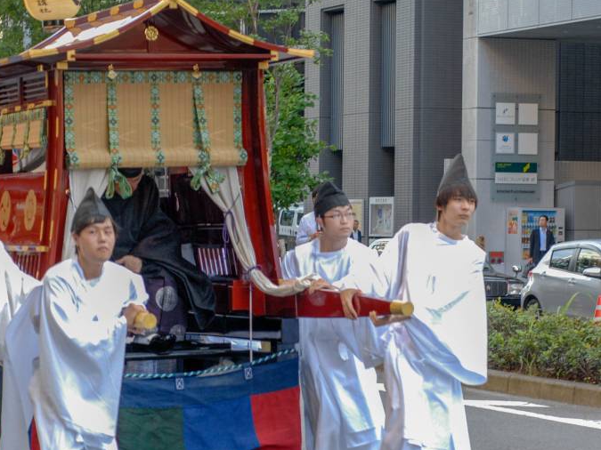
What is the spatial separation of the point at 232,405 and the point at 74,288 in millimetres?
1605

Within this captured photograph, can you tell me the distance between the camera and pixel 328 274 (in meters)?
8.32

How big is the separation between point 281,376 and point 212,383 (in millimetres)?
459

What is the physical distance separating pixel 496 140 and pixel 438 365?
27114mm

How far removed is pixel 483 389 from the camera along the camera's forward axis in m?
15.0

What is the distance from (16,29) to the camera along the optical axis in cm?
2673

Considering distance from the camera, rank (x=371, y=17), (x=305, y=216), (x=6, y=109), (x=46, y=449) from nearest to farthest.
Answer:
(x=46, y=449)
(x=6, y=109)
(x=305, y=216)
(x=371, y=17)

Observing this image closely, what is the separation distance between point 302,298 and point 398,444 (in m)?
1.28

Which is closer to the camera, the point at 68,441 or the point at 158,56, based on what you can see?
the point at 68,441

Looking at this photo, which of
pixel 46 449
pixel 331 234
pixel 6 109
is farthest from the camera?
pixel 6 109

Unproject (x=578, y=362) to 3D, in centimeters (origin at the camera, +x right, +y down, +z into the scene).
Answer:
(282, 140, 1435)

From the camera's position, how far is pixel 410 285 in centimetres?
750

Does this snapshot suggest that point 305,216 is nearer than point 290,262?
No

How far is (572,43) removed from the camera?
36.8m

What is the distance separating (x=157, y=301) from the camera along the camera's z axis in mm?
9325

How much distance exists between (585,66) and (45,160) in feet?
107

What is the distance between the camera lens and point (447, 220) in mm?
7573

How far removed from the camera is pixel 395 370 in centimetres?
747

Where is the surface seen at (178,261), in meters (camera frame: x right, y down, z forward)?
(-0.82, 0.24, 9.46)

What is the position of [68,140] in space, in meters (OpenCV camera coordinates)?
(-1.45, -0.53, 8.75)

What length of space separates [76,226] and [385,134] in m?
31.4

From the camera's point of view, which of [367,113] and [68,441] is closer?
[68,441]

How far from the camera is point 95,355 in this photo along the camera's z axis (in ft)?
22.9
